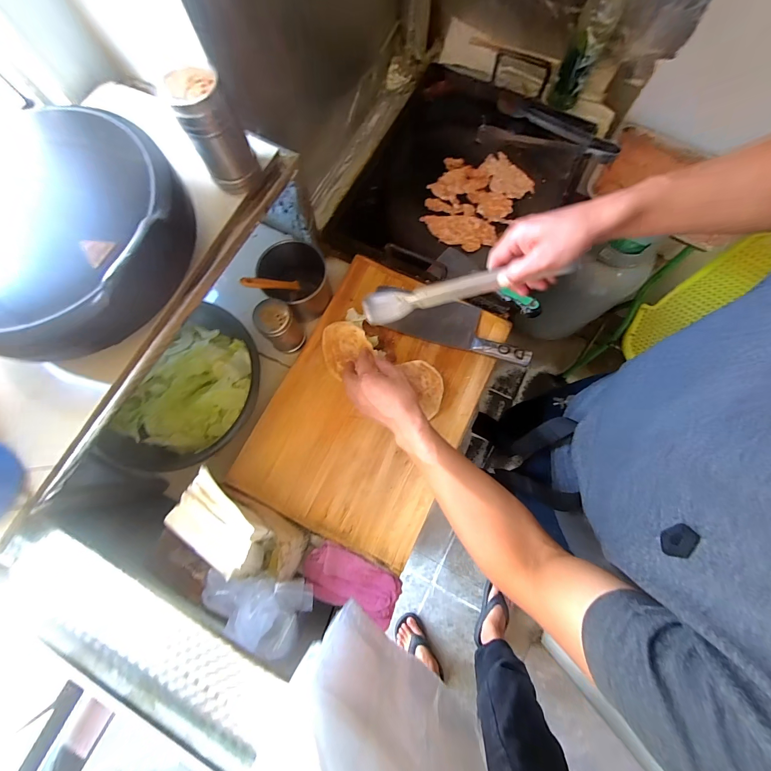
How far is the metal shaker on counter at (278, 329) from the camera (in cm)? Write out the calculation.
Endpoints: (258, 304), (301, 347)
Physical size ≈ 11.2 cm
Size in the image = √((301 − 258)² + (347 − 304)²) = 61 px
Focal length ≈ 330 px
Depth = focal length × physical size ÷ size in the image = 330 × 11.2 ÷ 61 = 60.6 cm
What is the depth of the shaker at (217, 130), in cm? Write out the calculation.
Endpoints: (179, 68), (254, 191)
Physical size ≈ 16.8 cm
Size in the image = √((254 − 179)² + (191 − 68)²) = 144 px
Depth = focal length × physical size ÷ size in the image = 330 × 16.8 ÷ 144 = 38.5 cm
